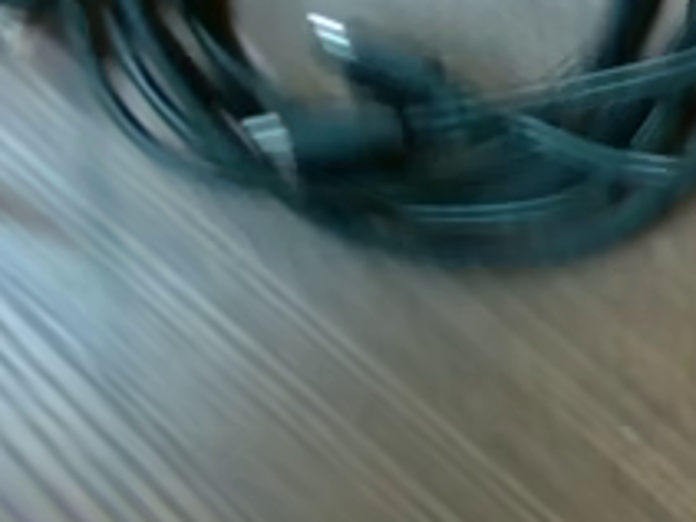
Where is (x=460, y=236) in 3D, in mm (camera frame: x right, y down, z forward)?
(20, -4, 187)

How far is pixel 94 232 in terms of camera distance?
0.720ft

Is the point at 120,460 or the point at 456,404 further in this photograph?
the point at 120,460

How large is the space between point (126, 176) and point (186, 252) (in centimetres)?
1.9

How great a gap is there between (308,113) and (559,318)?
5.7 centimetres

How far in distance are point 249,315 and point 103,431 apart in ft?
0.127

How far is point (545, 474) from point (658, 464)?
2.0 cm

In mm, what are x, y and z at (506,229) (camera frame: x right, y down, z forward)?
(27, -5, 183)

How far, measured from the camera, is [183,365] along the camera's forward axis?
0.699ft

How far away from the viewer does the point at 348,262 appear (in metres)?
0.197

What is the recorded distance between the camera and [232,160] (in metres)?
0.204

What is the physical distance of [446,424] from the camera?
0.626 feet

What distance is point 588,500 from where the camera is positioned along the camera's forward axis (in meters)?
0.181

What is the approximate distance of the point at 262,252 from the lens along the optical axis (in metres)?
0.204

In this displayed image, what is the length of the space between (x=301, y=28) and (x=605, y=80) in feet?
0.188

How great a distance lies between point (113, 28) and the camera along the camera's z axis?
212 mm

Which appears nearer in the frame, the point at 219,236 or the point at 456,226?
the point at 456,226

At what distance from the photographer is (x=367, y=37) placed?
192 millimetres

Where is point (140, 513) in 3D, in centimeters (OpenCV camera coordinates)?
(-3.7, 4.8, 21.9)

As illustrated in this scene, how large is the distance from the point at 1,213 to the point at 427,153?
8.9 cm
